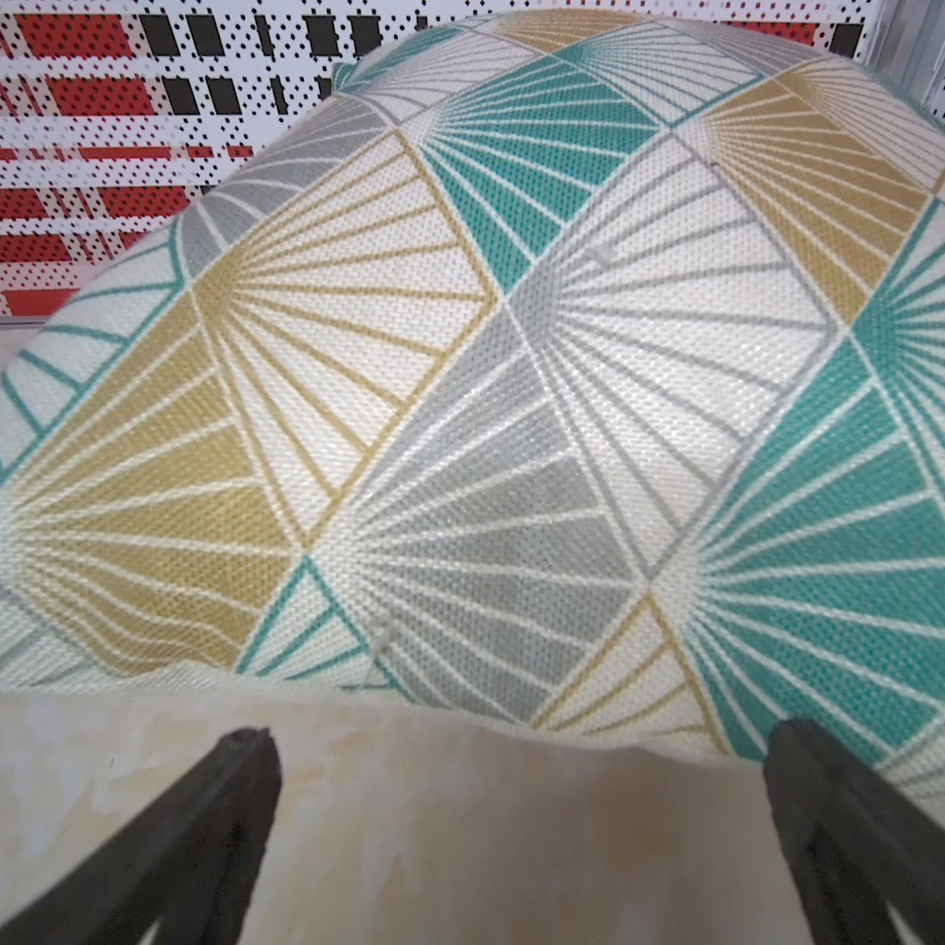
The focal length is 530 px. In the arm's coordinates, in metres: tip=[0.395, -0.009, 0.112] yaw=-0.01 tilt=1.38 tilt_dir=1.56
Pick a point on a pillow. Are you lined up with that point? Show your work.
Pillow: at (614, 408)
Spot straight below the gripper: (515, 934)
Gap right in the picture ≈ 0.021 m
Gap up in the picture ≈ 0.063 m
Picture right, in the arm's axes = (cos(yaw), sin(yaw)) = (cos(-0.01), sin(-0.01)) = (1.000, -0.010)
Picture up, in the arm's axes = (-sin(yaw), cos(yaw)) = (0.010, 1.000)
Move = gap right × picture right + gap up × picture up = 0.021 × (1.000, -0.010) + 0.063 × (0.010, 1.000) = (0.022, 0.063) m
Goal = tip + move = (0.395, -0.009) + (0.022, 0.063) = (0.417, 0.054) m
Distance to move = √(0.022² + 0.063²) = 0.067 m
Lined up (within 0.02 m)? 0.067 ≥ 0.02, so no
